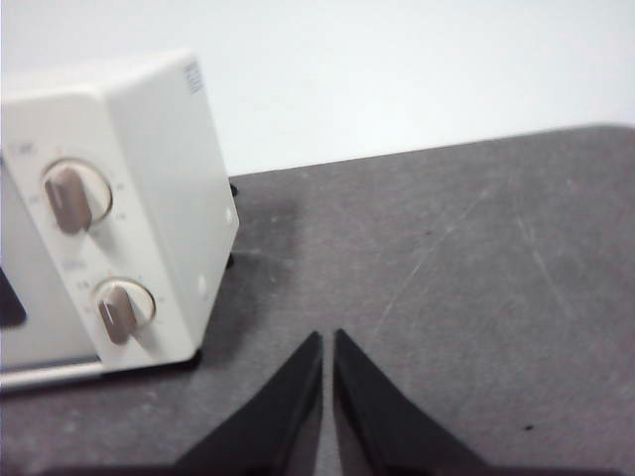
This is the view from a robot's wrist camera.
> farther from camera: the spot at (288, 52) or the spot at (256, 331)?
Probably the spot at (288, 52).
> Depth reading at the spot at (398, 155)? Measure in cm.
The camera is 71 cm from the spot at (398, 155).
> Quick one: depth of the spot at (236, 321)? Measure in cm.
Approximately 38 cm.
> From the camera's viewpoint, is the spot at (350, 88) closer in than the spot at (367, 461)? Reply YES or NO.
NO
